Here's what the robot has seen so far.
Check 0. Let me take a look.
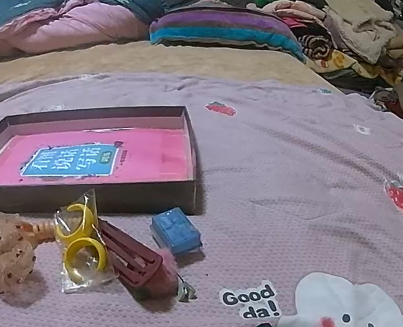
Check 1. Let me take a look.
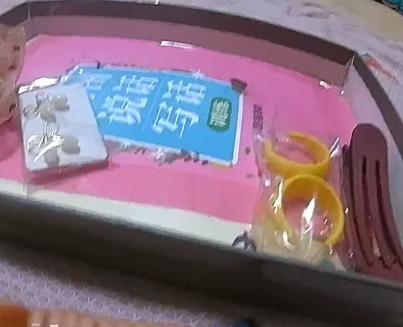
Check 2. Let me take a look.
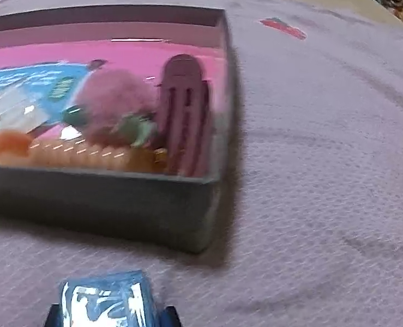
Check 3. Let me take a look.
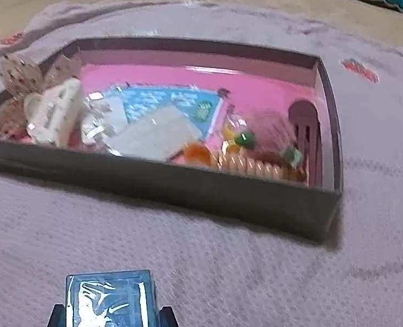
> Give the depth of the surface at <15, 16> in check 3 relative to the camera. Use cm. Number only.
86.7
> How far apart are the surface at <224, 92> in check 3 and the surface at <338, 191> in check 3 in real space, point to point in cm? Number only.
19.1
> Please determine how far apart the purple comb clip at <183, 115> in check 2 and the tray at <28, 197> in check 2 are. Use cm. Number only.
9.1
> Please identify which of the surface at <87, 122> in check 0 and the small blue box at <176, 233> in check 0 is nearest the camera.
small blue box at <176, 233> in check 0
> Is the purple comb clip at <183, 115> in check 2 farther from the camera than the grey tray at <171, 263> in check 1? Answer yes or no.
yes
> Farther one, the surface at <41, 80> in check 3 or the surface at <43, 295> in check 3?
surface at <41, 80> in check 3
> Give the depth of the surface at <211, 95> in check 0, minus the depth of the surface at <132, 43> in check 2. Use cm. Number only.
39.7
